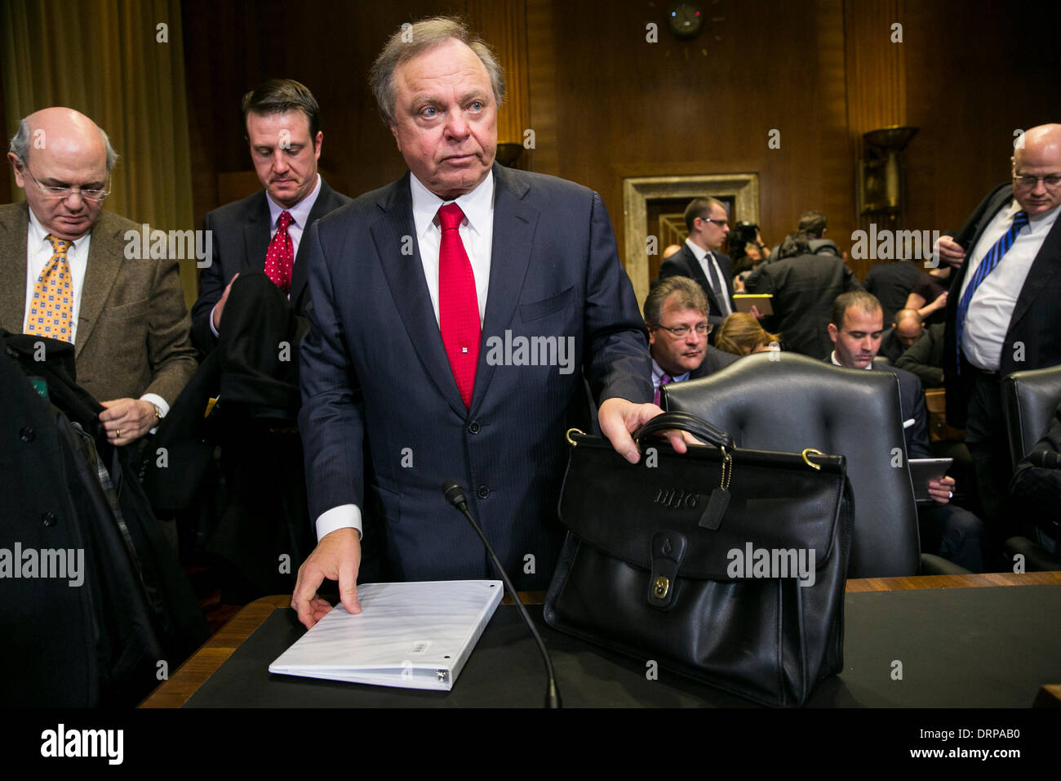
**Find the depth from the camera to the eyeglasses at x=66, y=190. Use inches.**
Looks like 87.2 inches.

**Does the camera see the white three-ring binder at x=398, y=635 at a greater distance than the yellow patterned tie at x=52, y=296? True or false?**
False

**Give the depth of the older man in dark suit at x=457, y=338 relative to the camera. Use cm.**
The depth is 173.6 centimeters.

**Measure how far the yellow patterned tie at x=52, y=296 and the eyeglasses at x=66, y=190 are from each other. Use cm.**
Around 19.3 centimeters, point to point.

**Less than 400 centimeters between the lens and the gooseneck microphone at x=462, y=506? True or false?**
True

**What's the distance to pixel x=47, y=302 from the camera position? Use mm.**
It's 2246 millimeters away.

